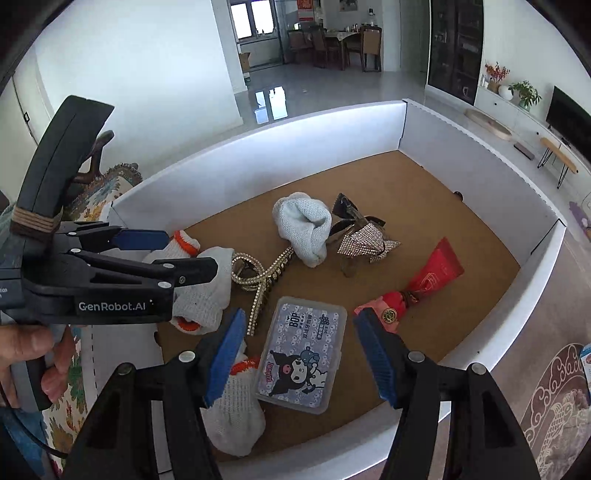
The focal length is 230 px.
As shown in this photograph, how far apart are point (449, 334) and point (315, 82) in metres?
3.207

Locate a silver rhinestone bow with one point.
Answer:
[364, 240]

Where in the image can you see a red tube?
(436, 273)

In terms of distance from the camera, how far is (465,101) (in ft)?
5.833

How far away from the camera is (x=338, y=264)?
8.56 inches

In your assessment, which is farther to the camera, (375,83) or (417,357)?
(375,83)

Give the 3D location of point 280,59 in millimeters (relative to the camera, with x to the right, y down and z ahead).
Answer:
(-417, -4126, 3479)

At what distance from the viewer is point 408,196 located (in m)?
0.260

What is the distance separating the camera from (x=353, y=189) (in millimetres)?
273

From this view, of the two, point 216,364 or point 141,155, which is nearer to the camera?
point 216,364

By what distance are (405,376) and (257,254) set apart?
18.9 cm

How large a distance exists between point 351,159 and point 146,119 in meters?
1.610

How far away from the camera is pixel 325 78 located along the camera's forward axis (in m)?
2.485

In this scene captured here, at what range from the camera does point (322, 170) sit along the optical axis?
0.288 meters

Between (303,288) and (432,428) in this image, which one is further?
(303,288)

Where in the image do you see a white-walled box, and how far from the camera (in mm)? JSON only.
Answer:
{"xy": [332, 125], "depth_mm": 235}

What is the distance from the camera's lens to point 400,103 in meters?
0.256

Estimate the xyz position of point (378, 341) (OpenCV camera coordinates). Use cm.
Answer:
(3.2, 3.5, 8.4)

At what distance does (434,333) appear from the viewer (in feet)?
0.554

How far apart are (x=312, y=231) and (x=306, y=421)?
15.4 cm

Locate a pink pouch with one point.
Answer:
(388, 312)

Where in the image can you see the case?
(301, 354)
